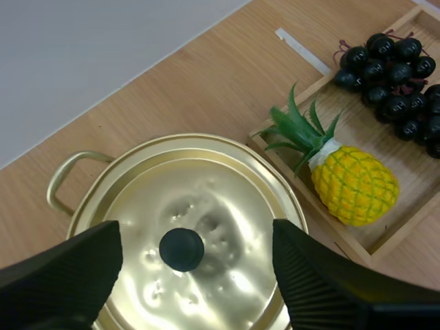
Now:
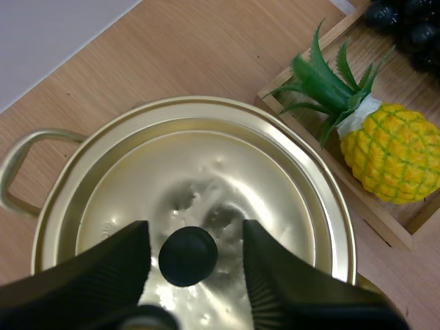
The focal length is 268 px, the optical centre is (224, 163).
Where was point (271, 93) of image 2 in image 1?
[258, 134]
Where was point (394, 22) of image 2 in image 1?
[359, 84]
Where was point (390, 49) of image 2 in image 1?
[358, 104]
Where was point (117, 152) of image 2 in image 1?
[136, 171]
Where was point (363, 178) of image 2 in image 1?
[327, 203]
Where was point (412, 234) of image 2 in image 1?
[371, 254]
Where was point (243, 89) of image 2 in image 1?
[238, 130]
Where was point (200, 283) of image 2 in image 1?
[189, 273]
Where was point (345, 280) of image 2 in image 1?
hidden
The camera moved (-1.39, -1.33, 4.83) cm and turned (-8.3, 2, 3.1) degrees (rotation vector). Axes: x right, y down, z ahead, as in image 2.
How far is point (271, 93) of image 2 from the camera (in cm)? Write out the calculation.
Same point in image 1: (258, 134)
Lens distortion: small
With the camera's turn undone = (258, 134) rotated by (8.3, -2, -3.1) degrees = (247, 92)
Disparity in x = 247 - 271 = -24 px
Pixels from centre = 247 - 224 = 23 px
Depth = (focal length * move right - pixels from centre * move ahead) / disparity = (268 * (-1.39) - 23 * 4.83) / (-24) = (-372.52 - 111.09) / (-24) = -483.61 / (-24) = 20.2 cm
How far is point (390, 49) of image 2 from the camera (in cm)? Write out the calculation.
Same point in image 1: (358, 104)
Lens distortion: small
With the camera's turn undone = (358, 104) rotated by (8.3, -2, -3.1) degrees = (348, 56)
Disparity in x = 348 - 390 = -42 px
Pixels from centre = 348 - 224 = 124 px
Depth = (focal length * move right - pixels from centre * move ahead) / disparity = (268 * (-1.39) - 124 * 4.83) / (-42) = (-372.52 - 598.92) / (-42) = -971.44 / (-42) = 23.1 cm
